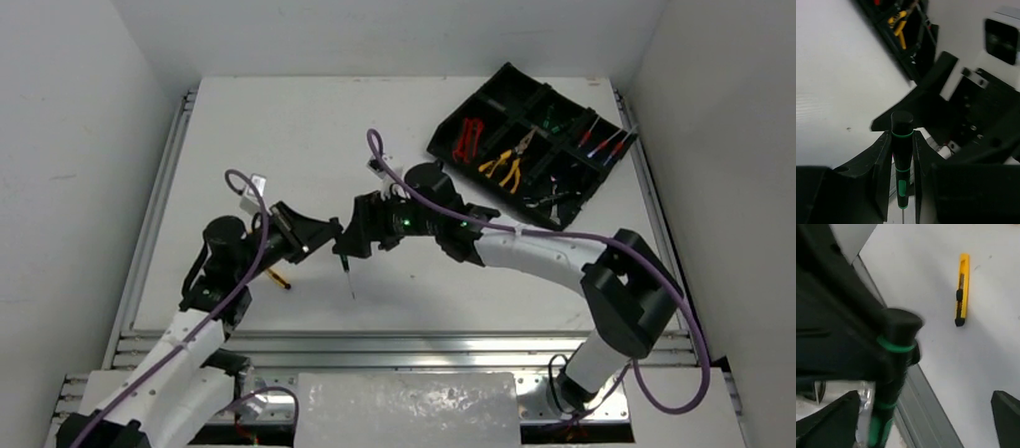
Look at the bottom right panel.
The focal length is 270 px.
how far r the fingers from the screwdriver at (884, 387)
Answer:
Right now, the screwdriver at (884, 387) is 0.027 metres from the gripper tips.
